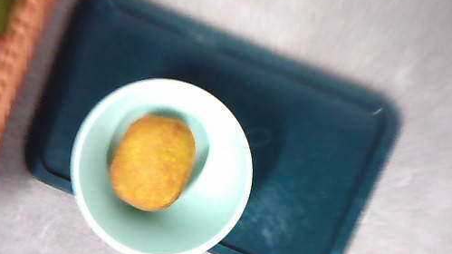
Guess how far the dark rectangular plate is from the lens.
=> 12.4 in
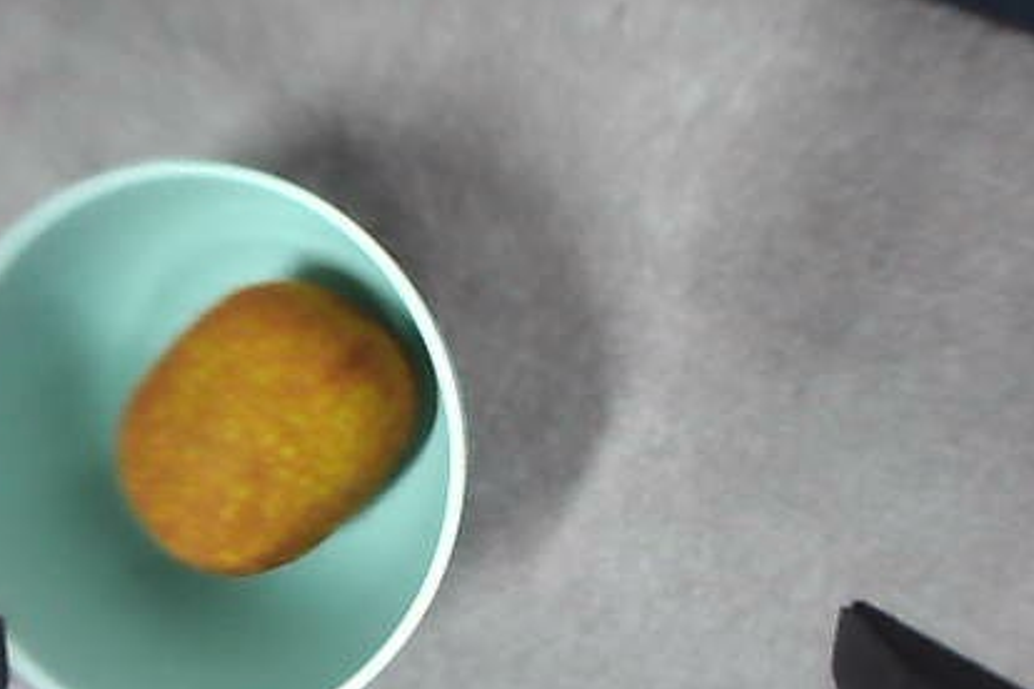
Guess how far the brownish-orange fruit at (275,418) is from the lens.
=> 9.3 in
